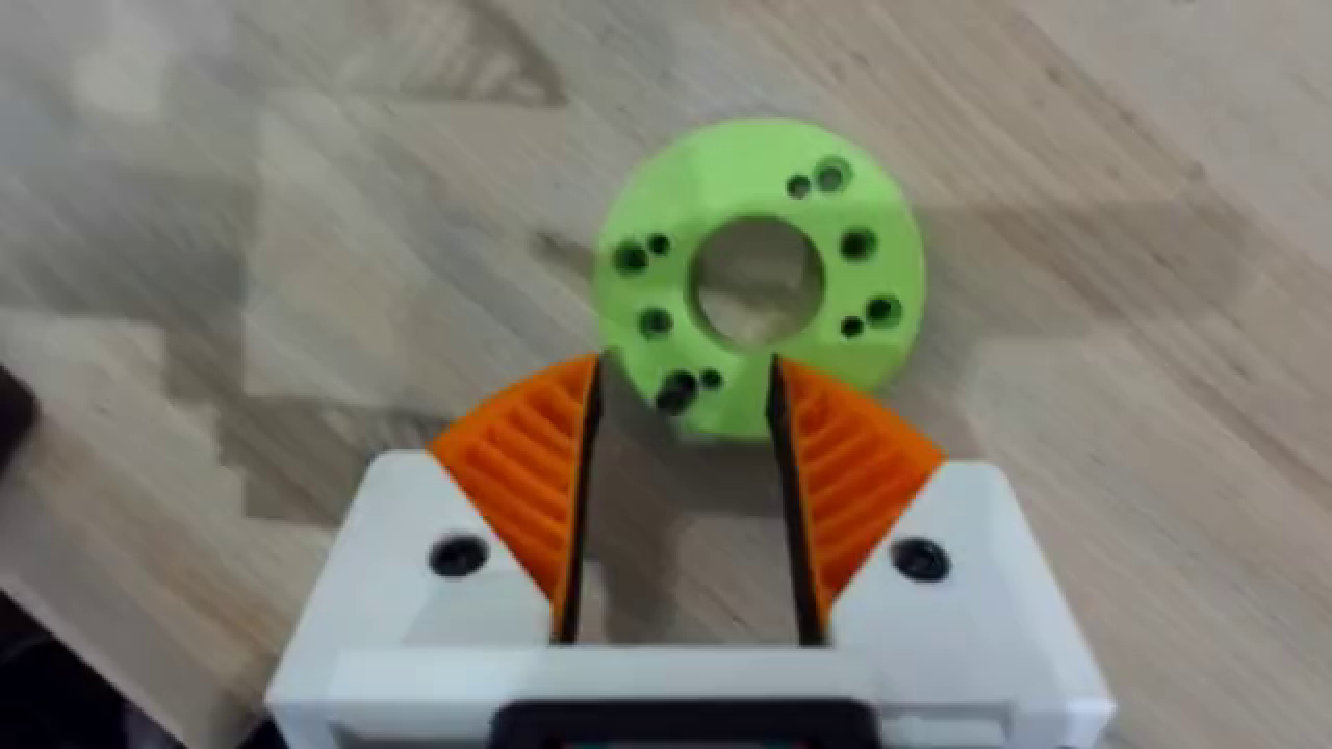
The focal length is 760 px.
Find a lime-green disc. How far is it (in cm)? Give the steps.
Location: (752, 167)
Edges: (606, 340), (905, 203)
Size in the image = √((905 − 606)² + (340 − 203)²) = 329 px
Physical size ≈ 8.7 cm
Distance = focal length × physical size ÷ size in the image = 760 × 8.7 ÷ 329 = 20.1 cm
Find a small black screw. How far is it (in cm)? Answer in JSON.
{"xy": [923, 562], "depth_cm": 14.0}
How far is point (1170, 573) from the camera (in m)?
0.220
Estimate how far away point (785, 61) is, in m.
0.213
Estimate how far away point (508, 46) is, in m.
0.222
